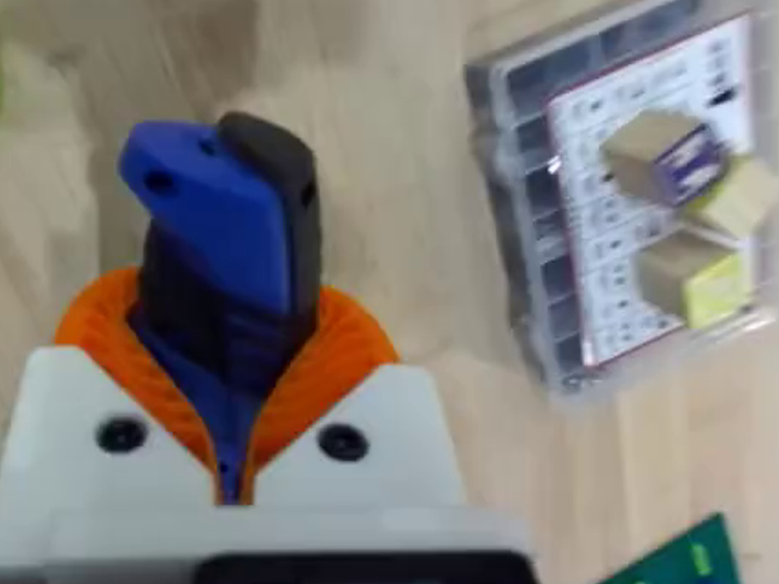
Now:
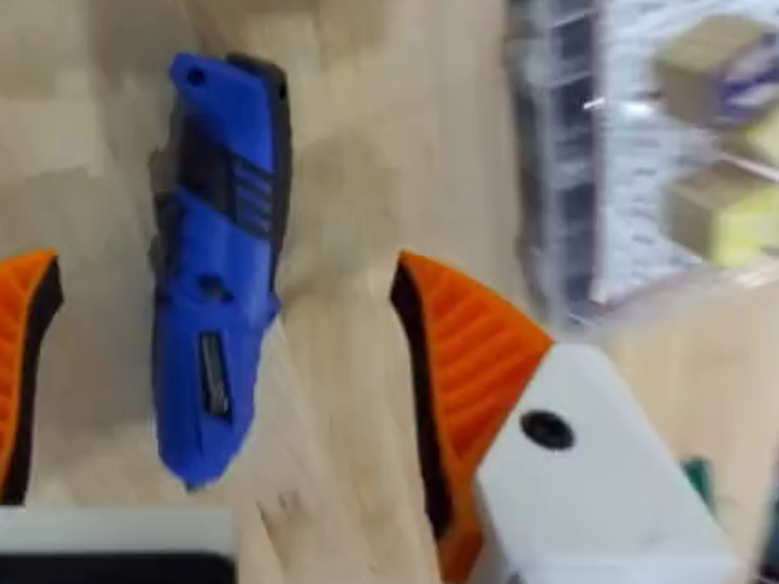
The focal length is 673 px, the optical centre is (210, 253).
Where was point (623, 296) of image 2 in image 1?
[612, 358]
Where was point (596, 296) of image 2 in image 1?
[587, 360]
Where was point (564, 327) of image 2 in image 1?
[562, 390]
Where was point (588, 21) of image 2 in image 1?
[545, 119]
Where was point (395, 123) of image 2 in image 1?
[386, 212]
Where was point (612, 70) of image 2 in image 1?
[571, 159]
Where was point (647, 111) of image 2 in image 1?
[607, 191]
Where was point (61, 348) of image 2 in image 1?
hidden
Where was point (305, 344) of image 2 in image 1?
hidden
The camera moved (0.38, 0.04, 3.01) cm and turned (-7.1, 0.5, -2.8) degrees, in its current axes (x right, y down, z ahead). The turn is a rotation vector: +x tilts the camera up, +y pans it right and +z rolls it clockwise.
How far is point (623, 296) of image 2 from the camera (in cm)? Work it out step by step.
Same point in image 1: (612, 358)
Lens distortion: small
Corrected for the turn = (612, 358) rotated by (7.1, -0.5, 2.8) degrees = (595, 292)
Disparity in x = 595 - 623 = -28 px
Pixels from centre = 595 - 210 = 385 px
Depth = (focal length · move right - pixels from centre · move ahead) / disparity = (673 · 0.38 - 385 · 3.01) / (-28) = (255.74 - 1158.85) / (-28) = -903.11 / (-28) = 32.3 cm
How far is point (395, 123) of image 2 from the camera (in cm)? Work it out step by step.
Same point in image 1: (386, 212)
Lens distortion: small
Corrected for the turn = (386, 212) rotated by (7.1, -0.5, 2.8) degrees = (386, 136)
Disparity in y = 136 - 123 = 13 px
Pixels from centre = 136 - 253 = -117 px
Depth = (focal length · move down - pixels from centre · move ahead) / disparity = (673 · 0.04 - (-117) · 3.01) / 13 = (26.92 - (-352.17)) / 13 = 379.09 / 13 = 29.2 cm
